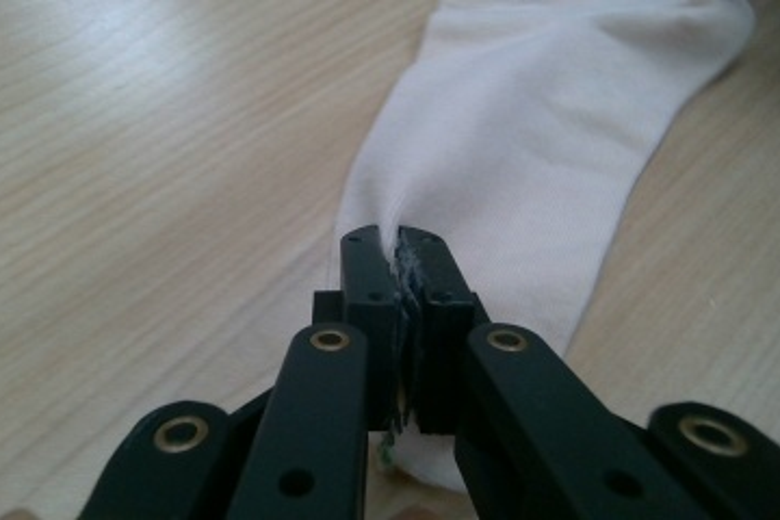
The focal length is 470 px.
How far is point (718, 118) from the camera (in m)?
0.145
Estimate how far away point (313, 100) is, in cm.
14.5
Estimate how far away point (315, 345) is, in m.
0.072
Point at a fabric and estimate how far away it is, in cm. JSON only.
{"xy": [542, 92], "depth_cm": 13.3}
